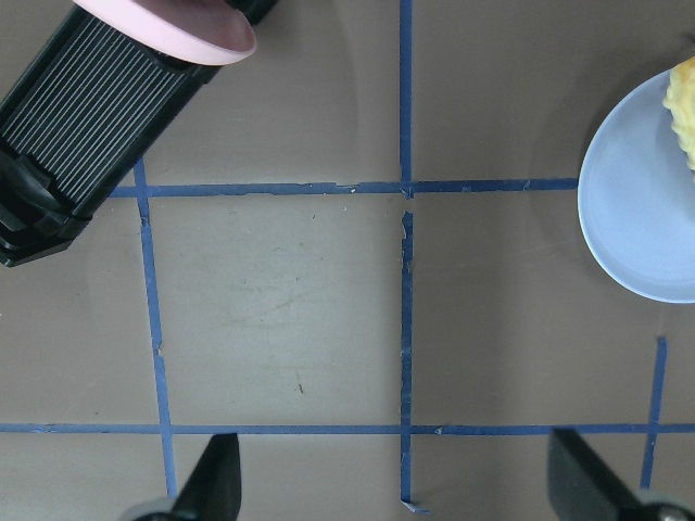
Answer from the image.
Say whether the surface at x=270, y=447 sits closer to the lens than the surface at x=20, y=132 does. Write 1 for yes and 0 for no.
0
Say which is nearer to the lens: the surface at x=109, y=436 or the surface at x=563, y=71.
the surface at x=563, y=71
Estimate the distance from the camera to the surface at x=351, y=194. Give it in mm. Roughly is fine.
450 millimetres
Please tell me the depth of the surface at x=235, y=161 as seen from the camera. Give it in mm. Roughly is fine.
447 millimetres
If you measured straight from the surface at x=87, y=428 to the surface at x=109, y=436 with a ruler, what would you get (mm)? Roughly is fine.
23 millimetres
In this picture, how far from the camera is the surface at x=87, y=428 (mm)? Roughly is fine.
509 millimetres
In three-dimensional space, how far apart are the surface at x=235, y=161 and the surface at x=20, y=132 (mm)? Roughly is fine.
183 millimetres
Please estimate how far the surface at x=270, y=447 lies from the surface at x=563, y=71. Give it in mm. Roughly is fine.
442 millimetres
